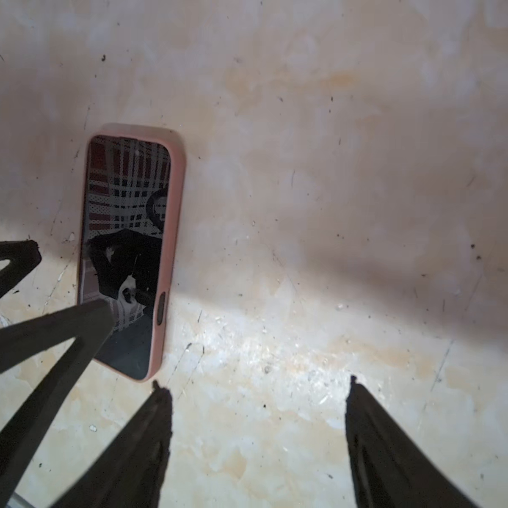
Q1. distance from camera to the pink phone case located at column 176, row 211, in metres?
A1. 0.179 metres.

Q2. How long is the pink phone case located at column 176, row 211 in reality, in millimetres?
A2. 157 millimetres.

